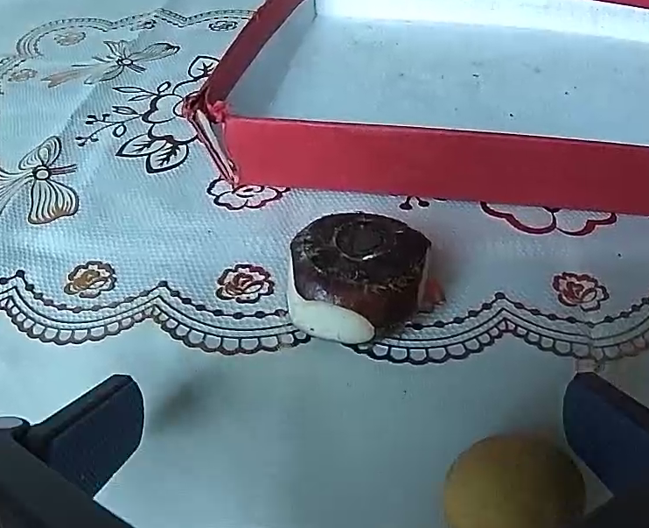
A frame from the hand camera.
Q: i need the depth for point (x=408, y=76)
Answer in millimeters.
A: Estimated at 313 millimeters.
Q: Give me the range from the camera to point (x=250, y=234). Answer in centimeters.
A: About 22 centimeters from the camera.
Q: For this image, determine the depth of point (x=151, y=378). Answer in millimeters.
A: Somewhere near 178 millimeters.
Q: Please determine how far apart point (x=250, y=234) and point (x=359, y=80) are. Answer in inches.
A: Around 5 inches.
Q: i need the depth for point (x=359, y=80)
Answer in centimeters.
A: Depth: 31 centimeters.
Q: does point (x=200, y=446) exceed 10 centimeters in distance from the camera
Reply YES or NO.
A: YES
